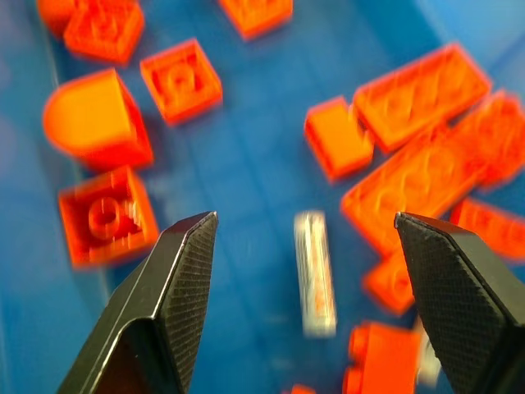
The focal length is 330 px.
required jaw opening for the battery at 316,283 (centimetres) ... 1.5
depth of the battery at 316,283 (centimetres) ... 13.6
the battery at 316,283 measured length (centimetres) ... 5.5
